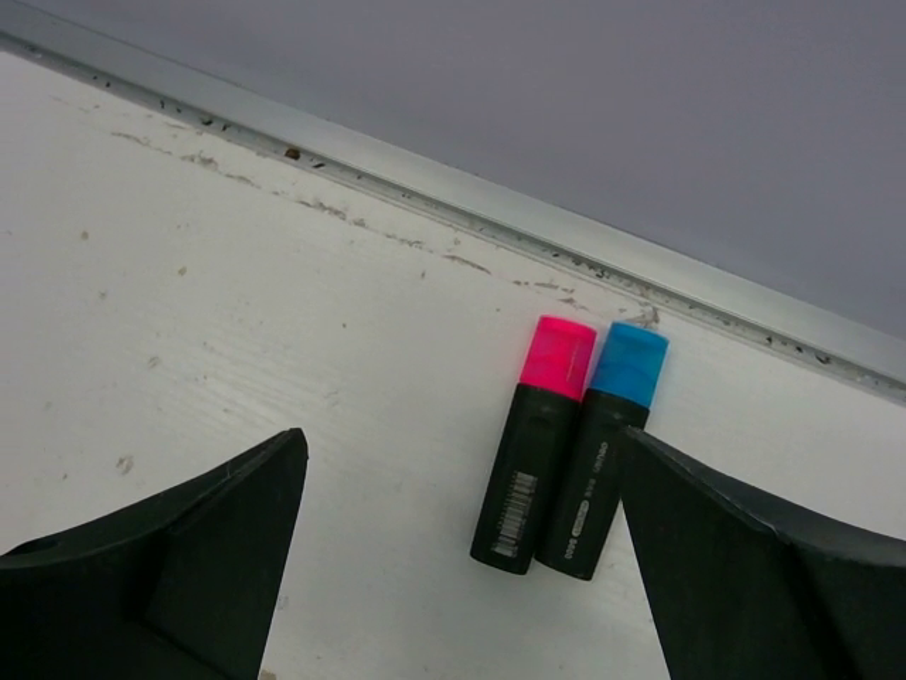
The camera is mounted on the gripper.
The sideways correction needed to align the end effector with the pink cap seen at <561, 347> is 1.6 inches right.
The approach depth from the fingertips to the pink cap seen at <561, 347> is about 2.7 inches.
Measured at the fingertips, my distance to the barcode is 3.4 inches.
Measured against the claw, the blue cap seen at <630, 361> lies right.
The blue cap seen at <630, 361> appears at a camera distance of 9.1 inches.
